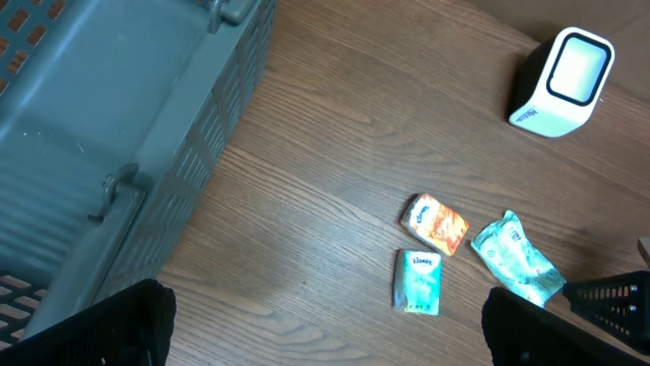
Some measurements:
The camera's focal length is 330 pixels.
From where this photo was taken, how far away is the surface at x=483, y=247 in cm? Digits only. 44.7
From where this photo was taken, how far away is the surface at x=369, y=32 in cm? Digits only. 48.3
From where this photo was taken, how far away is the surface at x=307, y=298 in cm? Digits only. 41.1
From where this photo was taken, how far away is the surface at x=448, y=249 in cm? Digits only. 41.9
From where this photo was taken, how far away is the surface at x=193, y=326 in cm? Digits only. 38.6
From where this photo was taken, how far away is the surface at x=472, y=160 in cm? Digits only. 47.7
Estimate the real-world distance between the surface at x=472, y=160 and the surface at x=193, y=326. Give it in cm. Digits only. 43.0
